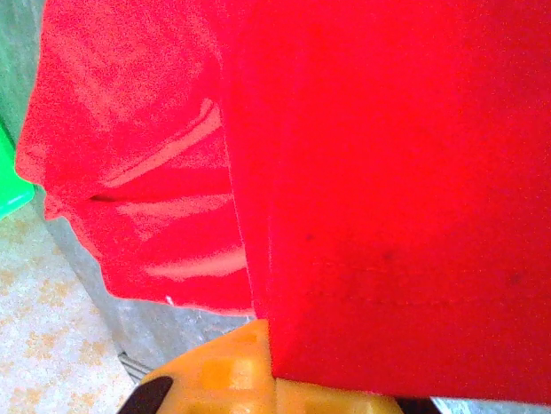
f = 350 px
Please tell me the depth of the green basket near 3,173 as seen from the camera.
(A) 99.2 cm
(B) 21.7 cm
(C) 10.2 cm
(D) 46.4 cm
D

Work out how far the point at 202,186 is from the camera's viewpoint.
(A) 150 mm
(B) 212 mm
B

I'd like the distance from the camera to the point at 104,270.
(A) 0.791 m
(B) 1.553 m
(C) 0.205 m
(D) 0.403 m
D

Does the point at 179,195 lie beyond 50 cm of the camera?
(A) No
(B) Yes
A

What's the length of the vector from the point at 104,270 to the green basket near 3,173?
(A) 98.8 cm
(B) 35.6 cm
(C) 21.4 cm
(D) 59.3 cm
C

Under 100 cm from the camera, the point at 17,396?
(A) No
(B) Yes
B

